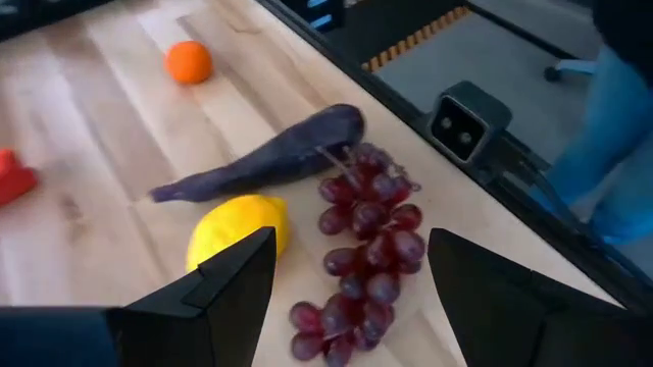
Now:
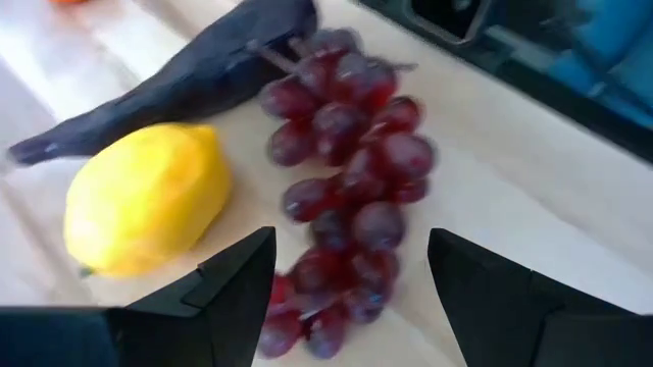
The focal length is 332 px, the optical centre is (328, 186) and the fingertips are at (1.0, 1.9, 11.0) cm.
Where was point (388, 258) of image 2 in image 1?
[387, 309]
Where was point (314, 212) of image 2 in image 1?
[344, 272]
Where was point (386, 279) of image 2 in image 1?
[383, 323]
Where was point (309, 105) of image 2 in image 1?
[350, 198]
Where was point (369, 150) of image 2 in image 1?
[384, 238]
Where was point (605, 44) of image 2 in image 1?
[558, 186]
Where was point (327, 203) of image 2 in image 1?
[352, 267]
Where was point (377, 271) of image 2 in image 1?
[377, 316]
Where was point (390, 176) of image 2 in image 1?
[395, 257]
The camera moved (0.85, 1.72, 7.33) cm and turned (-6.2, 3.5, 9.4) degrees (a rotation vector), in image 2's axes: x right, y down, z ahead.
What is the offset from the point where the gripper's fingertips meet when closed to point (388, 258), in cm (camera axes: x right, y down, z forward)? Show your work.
Match in image 1: (387, 309)
Lens distortion: small
Without the rotation = (387, 309) rotated by (6.2, -3.5, -9.4) degrees = (380, 260)
Disparity in x = 380 − 388 = -8 px, too small to triangulate
Estimated depth ≈ 11.0 cm
Right of the camera = (x − centre x) × depth / focal length = (388 − 328) × 11.0 / 332 = 2.0 cm
Down from the camera = (y − centre y) × depth / focal length = (258 − 186) × 11.0 / 332 = 2.4 cm
From the fingertips = (right, down, depth) − fingertips = (2.0, 2.4, 11.0) − (1.0, 1.9, 11.0) = (1.0, 0.5, 0.0) cm
Would closing now pinch that exact spot? yes
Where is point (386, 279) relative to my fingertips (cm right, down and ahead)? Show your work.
Match in image 1: (383, 323)
Lens distortion: small
Without the rotation = (383, 323) rotated by (6.2, -3.5, -9.4) degrees = (379, 273)
Disparity in x = 379 − 386 = -7 px, too small to triangulate
Estimated depth ≈ 11.1 cm
Right of the camera = (x − centre x) × depth / focal length = (386 − 328) × 11.1 / 332 = 1.9 cm
Down from the camera = (y − centre y) × depth / focal length = (279 − 186) × 11.1 / 332 = 3.1 cm
From the fingertips = (right, down, depth) − fingertips = (1.9, 3.1, 11.1) − (1.0, 1.9, 11.0) = (0.9, 1.2, 0.1) cm
Would closing now pinch that exact spot? maybe
